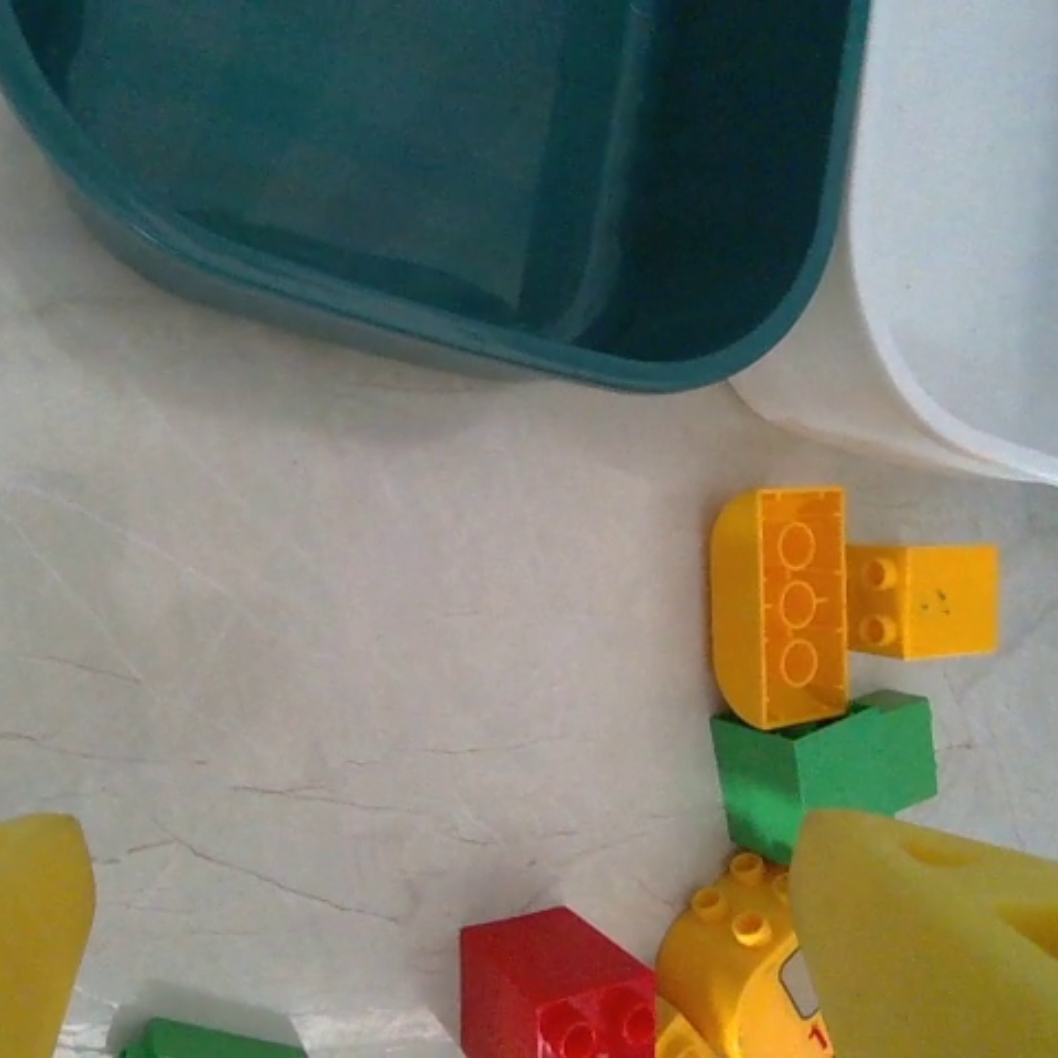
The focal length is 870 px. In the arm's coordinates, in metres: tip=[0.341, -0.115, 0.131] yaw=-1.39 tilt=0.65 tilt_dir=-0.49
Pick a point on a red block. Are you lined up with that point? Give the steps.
Red block: at (549, 990)
Spot straight below the gripper: (222, 707)
Error right in the picture ≈ 0.064 m
Error up in the picture ≈ -0.062 m
Picture right, in the arm's axes = (cos(yaw), sin(yaw)) = (cos(-1.39), sin(-1.39)) = (0.180, -0.984)
Picture up, in the arm's axes = (-sin(yaw), cos(yaw)) = (0.984, 0.180)
Move = error right × picture right + error up × picture up = 0.064 × (0.180, -0.984) + (-0.062) × (0.984, 0.180) = (-0.049, -0.074) m
New position = tip + move = (0.341, -0.115) + (-0.049, -0.074) = (0.292, -0.189) m
Length of the move = √((-0.049)² + (-0.074)²) = 0.089 m
Lined up (within 0.02 m)? 0.089 ≥ 0.02, so no
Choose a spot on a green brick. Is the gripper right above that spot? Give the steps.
Green brick: at (869, 759)
Spot straight below the gripper: (222, 707)
Error right in the picture ≈ 0.165 m
Error up in the picture ≈ -0.022 m
Picture right, in the arm's axes = (cos(yaw), sin(yaw)) = (cos(-1.39), sin(-1.39)) = (0.180, -0.984)
Picture up, in the arm's axes = (-sin(yaw), cos(yaw)) = (0.984, 0.180)
Move = error right × picture right + error up × picture up = 0.165 × (0.180, -0.984) + (-0.022) × (0.984, 0.180) = (0.008, -0.166) m
New position = tip + move = (0.341, -0.115) + (0.008, -0.166) = (0.349, -0.281) m
Length of the move = √(0.008² + (-0.166)²) = 0.166 m
Lined up (within 0.02 m)? 0.166 ≥ 0.02, so no
